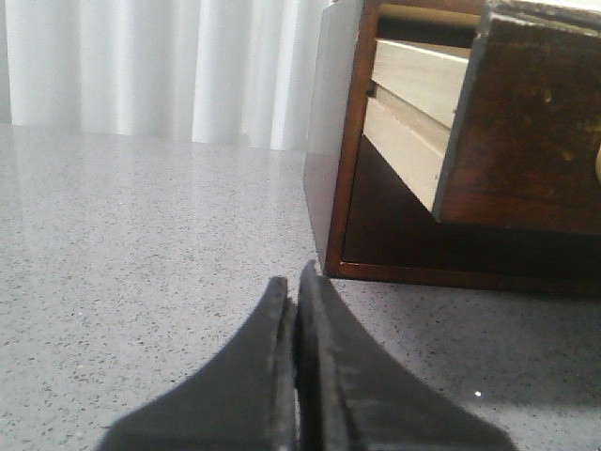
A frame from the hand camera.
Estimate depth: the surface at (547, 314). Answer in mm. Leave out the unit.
342
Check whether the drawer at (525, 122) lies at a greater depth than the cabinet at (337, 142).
no
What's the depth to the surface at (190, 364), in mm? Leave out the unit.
249
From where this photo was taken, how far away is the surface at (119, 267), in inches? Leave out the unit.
13.4
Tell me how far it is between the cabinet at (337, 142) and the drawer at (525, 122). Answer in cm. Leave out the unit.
17.9
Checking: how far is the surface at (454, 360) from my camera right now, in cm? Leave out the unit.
27.7
